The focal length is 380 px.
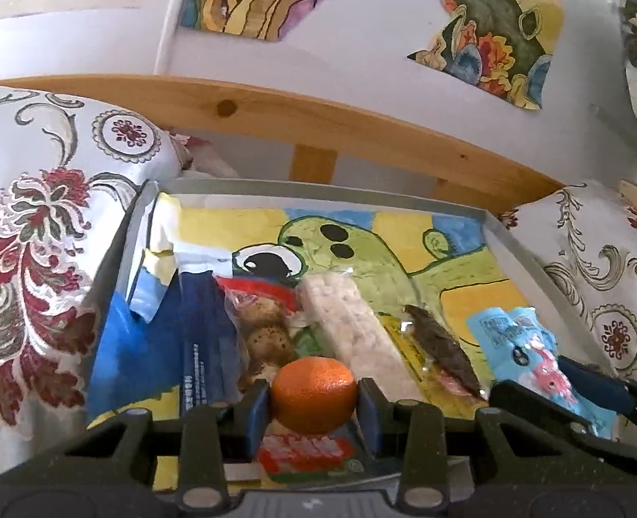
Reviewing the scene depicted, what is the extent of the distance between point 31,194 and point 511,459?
10.75 inches

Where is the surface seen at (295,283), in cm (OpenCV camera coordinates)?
(-1.6, 1.7, 27.1)

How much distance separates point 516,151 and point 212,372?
0.546 m

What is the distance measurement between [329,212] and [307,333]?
5.84 inches

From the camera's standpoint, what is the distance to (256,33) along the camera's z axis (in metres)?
0.391

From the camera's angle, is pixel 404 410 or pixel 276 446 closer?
pixel 404 410

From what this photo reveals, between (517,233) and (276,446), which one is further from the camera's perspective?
(517,233)

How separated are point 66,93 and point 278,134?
24.2 centimetres

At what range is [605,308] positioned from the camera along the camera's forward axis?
305mm

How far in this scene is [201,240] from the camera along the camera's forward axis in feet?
0.924

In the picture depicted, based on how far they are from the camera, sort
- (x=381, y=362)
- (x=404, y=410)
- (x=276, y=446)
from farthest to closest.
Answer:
(x=381, y=362)
(x=276, y=446)
(x=404, y=410)

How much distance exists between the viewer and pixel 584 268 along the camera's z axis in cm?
33.6

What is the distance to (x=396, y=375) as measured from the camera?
190 millimetres

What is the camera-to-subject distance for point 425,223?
37.2 centimetres

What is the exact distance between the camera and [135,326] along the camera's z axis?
0.192 m

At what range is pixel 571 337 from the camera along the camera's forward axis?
0.892ft

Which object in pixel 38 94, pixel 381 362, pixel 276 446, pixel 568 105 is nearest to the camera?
pixel 276 446

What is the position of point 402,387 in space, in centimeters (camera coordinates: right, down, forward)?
(4.4, 6.6, 18.4)

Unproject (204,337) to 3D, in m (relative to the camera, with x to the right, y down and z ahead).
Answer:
(-0.063, 0.043, 0.199)

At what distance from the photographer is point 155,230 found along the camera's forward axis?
262 millimetres

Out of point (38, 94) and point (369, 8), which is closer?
point (38, 94)

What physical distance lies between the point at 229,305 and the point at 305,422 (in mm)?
108

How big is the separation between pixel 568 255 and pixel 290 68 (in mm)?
384
